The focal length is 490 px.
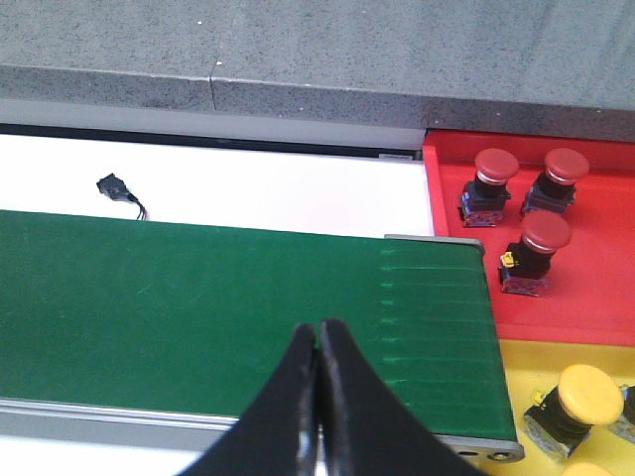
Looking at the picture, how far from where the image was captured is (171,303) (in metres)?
0.344

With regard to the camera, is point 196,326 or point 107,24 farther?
point 107,24

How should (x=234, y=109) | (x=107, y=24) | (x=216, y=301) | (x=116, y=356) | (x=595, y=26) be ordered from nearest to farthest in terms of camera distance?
1. (x=116, y=356)
2. (x=216, y=301)
3. (x=234, y=109)
4. (x=107, y=24)
5. (x=595, y=26)

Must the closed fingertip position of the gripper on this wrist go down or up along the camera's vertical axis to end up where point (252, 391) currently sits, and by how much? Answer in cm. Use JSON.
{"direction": "down", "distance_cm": 7.1}

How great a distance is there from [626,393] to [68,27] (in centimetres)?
61.7

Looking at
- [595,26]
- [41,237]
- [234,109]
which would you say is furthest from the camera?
[595,26]

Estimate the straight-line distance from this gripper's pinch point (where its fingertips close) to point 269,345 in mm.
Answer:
218

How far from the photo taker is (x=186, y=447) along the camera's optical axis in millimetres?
331

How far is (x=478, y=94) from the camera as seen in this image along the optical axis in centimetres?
47.7

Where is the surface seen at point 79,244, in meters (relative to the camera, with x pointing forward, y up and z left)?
(0.374, -0.014, 0.178)

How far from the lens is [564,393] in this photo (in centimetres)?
30.5

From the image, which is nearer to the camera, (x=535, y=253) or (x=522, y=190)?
(x=535, y=253)

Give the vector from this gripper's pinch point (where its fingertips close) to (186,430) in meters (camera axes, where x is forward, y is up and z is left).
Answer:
(0.185, -0.093, 0.082)

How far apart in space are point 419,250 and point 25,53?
0.433 meters

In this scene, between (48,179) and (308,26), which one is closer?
(48,179)

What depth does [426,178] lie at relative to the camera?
21.01 inches

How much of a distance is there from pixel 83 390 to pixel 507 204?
1.368ft

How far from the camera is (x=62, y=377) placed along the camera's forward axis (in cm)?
30.7

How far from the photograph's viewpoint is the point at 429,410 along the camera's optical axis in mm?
302

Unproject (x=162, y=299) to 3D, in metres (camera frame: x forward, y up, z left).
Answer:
(0.346, -0.052, 0.107)

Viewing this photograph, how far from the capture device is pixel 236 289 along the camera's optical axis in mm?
353

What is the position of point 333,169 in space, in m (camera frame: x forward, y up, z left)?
(0.541, 0.064, -0.021)

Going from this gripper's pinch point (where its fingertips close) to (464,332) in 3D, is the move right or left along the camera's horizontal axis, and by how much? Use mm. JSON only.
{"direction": "right", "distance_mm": 100}

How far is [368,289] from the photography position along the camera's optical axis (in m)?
0.357

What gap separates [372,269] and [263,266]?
0.270ft

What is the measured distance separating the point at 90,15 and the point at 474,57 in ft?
1.387

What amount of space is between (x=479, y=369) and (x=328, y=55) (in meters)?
0.348
